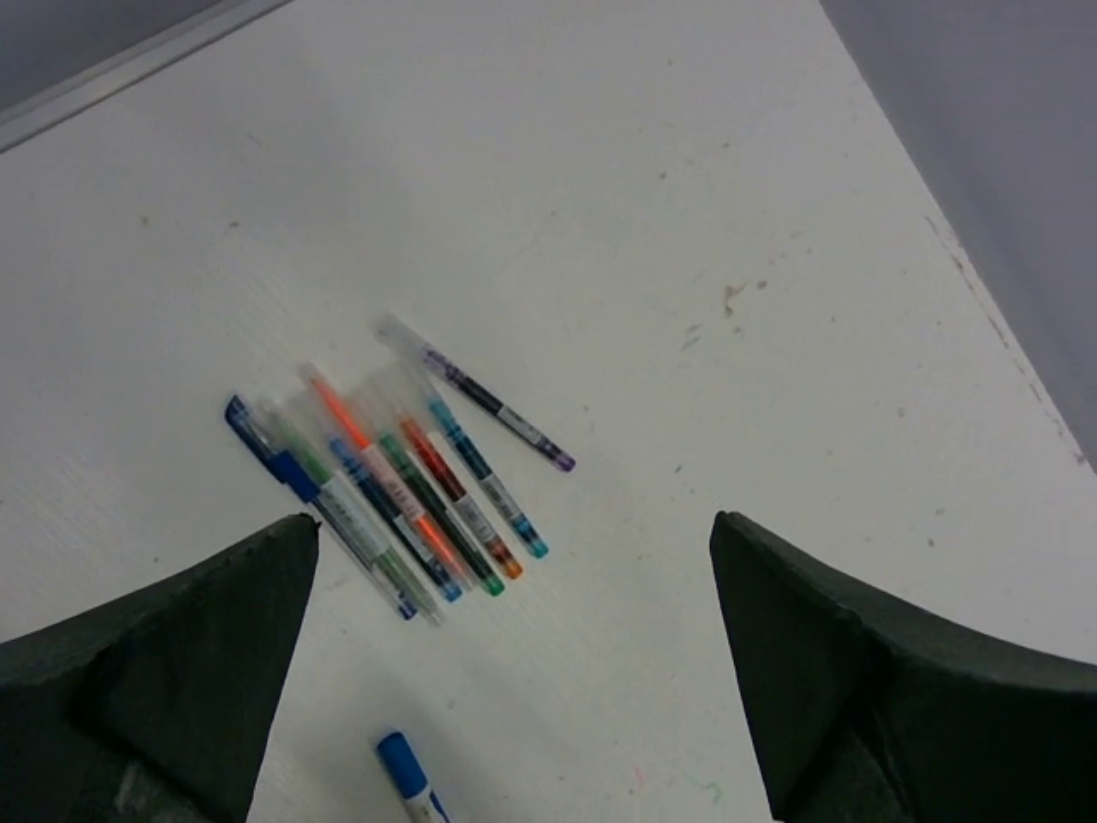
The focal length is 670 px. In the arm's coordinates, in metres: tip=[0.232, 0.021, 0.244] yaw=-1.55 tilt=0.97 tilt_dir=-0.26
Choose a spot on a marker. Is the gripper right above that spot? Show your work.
Marker: pixel (398, 335)
Going straight down, the gripper lands at: (375, 490)
Offset right in the image ≈ 0.011 m
Offset up in the image ≈ 0.088 m
Image right, in the arm's axes = (cos(yaw), sin(yaw)) = (cos(-1.55), sin(-1.55)) = (0.021, -1.000)
Image up, in the arm's axes = (-sin(yaw), cos(yaw)) = (1.000, 0.021)
Move = offset right × image right + offset up × image up = 0.011 × (0.021, -1.000) + 0.088 × (1.000, 0.021) = (0.088, -0.009) m
Target = tip + move = (0.232, 0.021) + (0.088, -0.009) = (0.320, 0.012) m
Length of the move = √(0.088² + (-0.009)²) = 0.088 m
Lined up (within 0.02 m)? 0.088 ≥ 0.02, so no
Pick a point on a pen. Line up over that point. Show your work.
Pen: pixel (467, 450)
Going straight down, the gripper lands at: (375, 490)
Offset right in the image ≈ 0.050 m
Offset up in the image ≈ 0.023 m
Image right, in the arm's axes = (cos(yaw), sin(yaw)) = (cos(-1.55), sin(-1.55)) = (0.021, -1.000)
Image up, in the arm's axes = (-sin(yaw), cos(yaw)) = (1.000, 0.021)
Move = offset right × image right + offset up × image up = 0.050 × (0.021, -1.000) + 0.023 × (1.000, 0.021) = (0.024, -0.050) m
Target = tip + move = (0.232, 0.021) + (0.024, -0.050) = (0.256, -0.029) m
Length of the move = √(0.024² + (-0.050)²) = 0.055 m
Lined up before the move (within 0.02 m)? 0.055 ≥ 0.02, so no
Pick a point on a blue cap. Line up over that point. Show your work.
Blue cap: pixel (395, 750)
Going straight down, the gripper lands at: (375, 490)
Offset right in the image ≈ 0.013 m
Offset up in the image ≈ -0.140 m
Image right, in the arm's axes = (cos(yaw), sin(yaw)) = (cos(-1.55), sin(-1.55)) = (0.021, -1.000)
Image up, in the arm's axes = (-sin(yaw), cos(yaw)) = (1.000, 0.021)
Move = offset right × image right + offset up × image up = 0.013 × (0.021, -1.000) + (-0.140) × (1.000, 0.021) = (-0.140, -0.016) m
Target = tip + move = (0.232, 0.021) + (-0.140, -0.016) = (0.092, 0.005) m
Length of the move = √((-0.140)² + (-0.016)²) = 0.141 m
Lined up before the move (within 0.02 m)? 0.141 ≥ 0.02, so no
